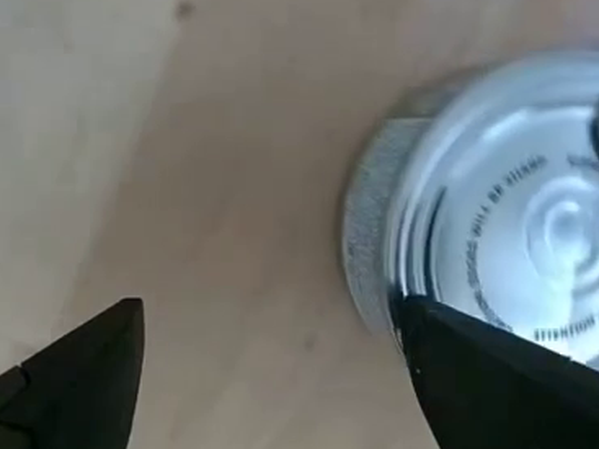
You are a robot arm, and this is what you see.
1. From where this photo was taken, how far away is the spot at pixel (408, 428)? Answer in a sentence.
The estimated depth of the spot at pixel (408, 428) from the camera is 16 centimetres.
2. Camera-to-spot at pixel (568, 121) range? Answer in a sentence.
From the viewpoint of this photo, the spot at pixel (568, 121) is 13 centimetres away.
3. How far is the spot at pixel (519, 48) from me, looking through this camera? Answer in a sentence.
The estimated depth of the spot at pixel (519, 48) from the camera is 15 centimetres.
4. What depth would a depth sensor at the camera report for the spot at pixel (219, 345)? Answer in a sentence.
From where the picture was taken, the spot at pixel (219, 345) is about 14 centimetres away.
